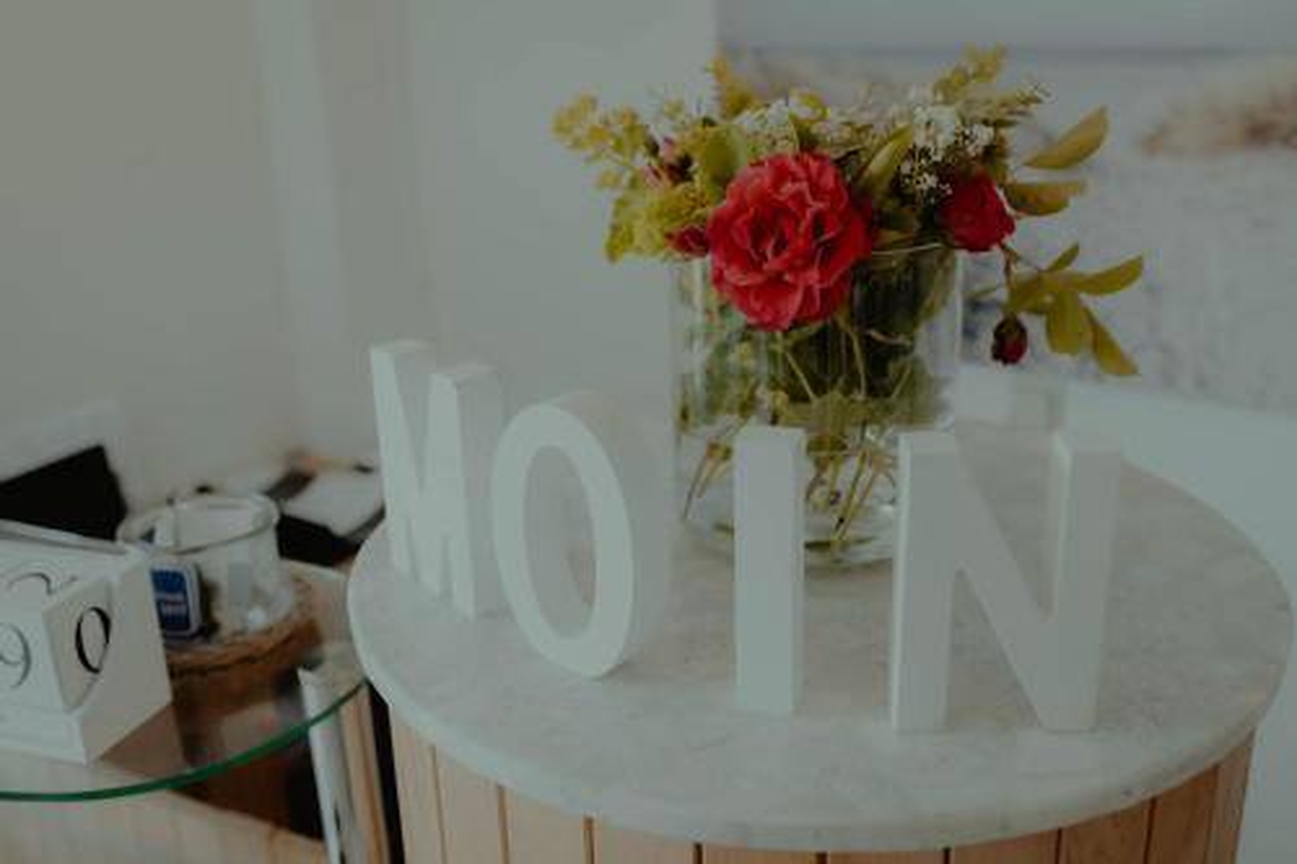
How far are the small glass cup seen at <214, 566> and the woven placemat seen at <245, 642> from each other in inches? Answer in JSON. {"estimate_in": 2.0}
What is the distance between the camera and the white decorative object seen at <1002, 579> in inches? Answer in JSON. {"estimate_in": 34.4}
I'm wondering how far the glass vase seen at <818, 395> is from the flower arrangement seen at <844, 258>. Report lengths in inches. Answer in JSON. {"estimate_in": 4.1}
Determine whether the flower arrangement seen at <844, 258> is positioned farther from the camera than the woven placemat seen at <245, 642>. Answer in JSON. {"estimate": false}
